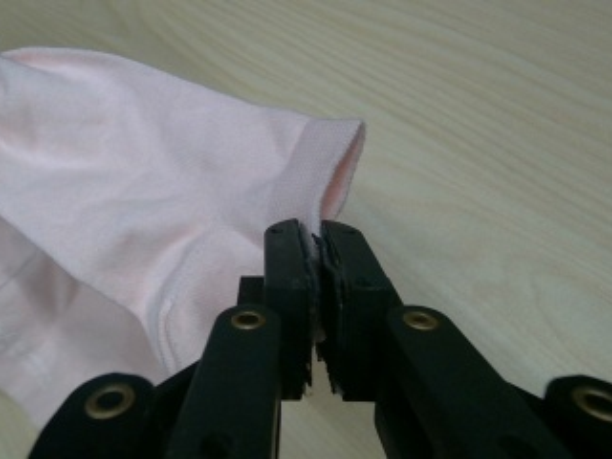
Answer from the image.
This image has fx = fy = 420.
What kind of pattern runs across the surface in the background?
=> It has a pattern of fine, streaky wood-grain lines.
Which sits closer to the camera, point 360,356 or point 377,171, in this frame?
=> point 360,356
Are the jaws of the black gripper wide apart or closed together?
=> The gripper's jaws are closed together.
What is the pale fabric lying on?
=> A light wood-grain surface
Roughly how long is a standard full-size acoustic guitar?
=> A standard full-size acoustic guitar is about one metre long.
Find the real distance, not the image one, between point 360,356 and point 553,316. (in inches) Just the number.
=> 5.6
Which is further off, point 590,104 or point 553,316?
=> point 590,104
Which sits in front relative to the camera, point 435,52 or the spot located at 127,192?
=> spot located at 127,192
